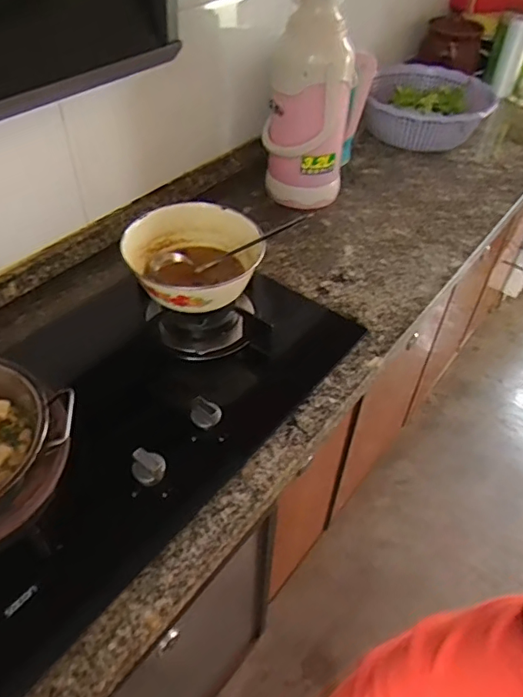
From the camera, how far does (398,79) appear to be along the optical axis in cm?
149.2

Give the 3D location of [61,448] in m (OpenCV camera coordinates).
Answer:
(-0.223, 0.112, 0.593)

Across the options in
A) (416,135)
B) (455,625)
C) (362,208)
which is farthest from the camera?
(416,135)

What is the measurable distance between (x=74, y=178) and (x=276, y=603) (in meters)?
1.102

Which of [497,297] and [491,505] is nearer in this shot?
[491,505]

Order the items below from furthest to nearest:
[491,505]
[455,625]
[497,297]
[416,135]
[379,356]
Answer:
[497,297]
[491,505]
[416,135]
[379,356]
[455,625]

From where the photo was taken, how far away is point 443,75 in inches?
58.46

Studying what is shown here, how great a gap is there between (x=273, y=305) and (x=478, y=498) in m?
0.836

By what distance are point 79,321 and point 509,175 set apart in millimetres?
1083

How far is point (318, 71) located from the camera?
95.6 centimetres

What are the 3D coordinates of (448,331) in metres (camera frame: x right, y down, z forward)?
(0.733, -0.068, 2.084)

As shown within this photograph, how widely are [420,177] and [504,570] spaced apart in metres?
1.039

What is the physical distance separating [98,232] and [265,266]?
0.320 metres

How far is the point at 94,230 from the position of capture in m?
0.993

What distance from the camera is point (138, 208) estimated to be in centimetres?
106.0

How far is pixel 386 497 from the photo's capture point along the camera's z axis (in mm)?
1546

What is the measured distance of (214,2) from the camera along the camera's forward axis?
1.156m

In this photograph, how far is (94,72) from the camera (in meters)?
0.847

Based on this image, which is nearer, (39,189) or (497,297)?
(39,189)

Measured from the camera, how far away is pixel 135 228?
78.0 cm

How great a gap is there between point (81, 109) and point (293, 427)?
2.026ft

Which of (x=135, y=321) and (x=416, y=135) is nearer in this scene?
(x=135, y=321)

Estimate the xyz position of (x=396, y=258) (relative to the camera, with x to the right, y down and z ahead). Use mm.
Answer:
(264, -176, 1039)
